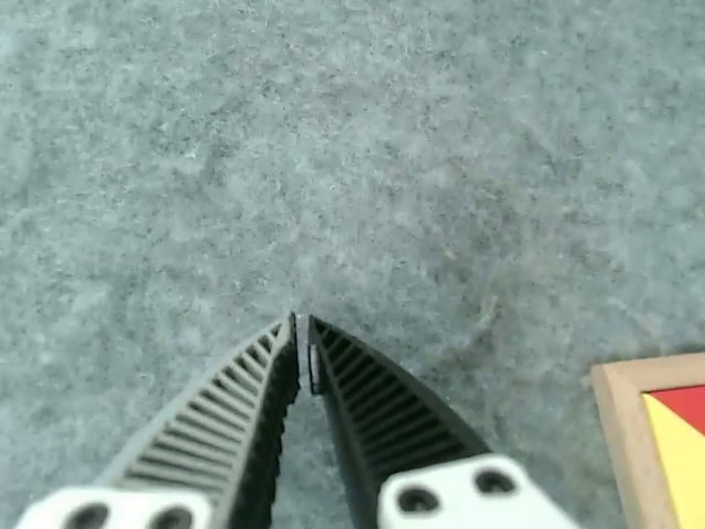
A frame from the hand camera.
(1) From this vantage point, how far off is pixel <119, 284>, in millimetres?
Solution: Roughly 165 mm
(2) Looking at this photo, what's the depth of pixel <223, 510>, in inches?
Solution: Roughly 2.9 in
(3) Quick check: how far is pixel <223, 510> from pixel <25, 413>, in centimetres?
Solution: Roughly 11.4 cm
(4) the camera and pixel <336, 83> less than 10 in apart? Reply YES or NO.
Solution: YES
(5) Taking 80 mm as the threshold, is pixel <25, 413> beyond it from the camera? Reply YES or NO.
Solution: YES
